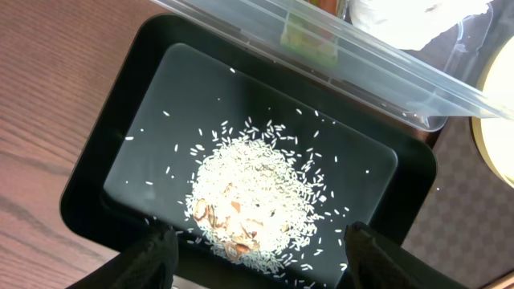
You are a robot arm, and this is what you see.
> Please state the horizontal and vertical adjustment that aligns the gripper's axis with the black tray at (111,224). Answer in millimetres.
Left: 130 millimetres / down: 91 millimetres.
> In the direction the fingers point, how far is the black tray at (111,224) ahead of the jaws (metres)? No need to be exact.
0.10 metres.
